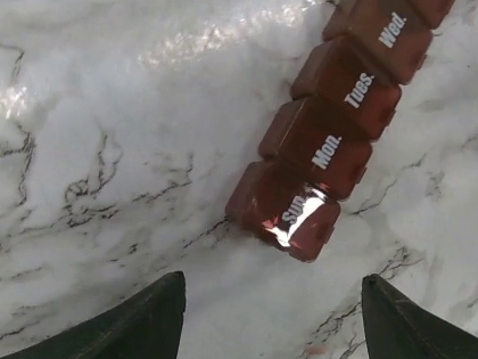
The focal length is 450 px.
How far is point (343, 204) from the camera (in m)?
0.212
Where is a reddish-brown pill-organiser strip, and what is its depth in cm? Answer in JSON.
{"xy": [337, 74], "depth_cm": 17.3}
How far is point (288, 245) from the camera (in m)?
0.175
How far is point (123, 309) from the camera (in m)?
0.111
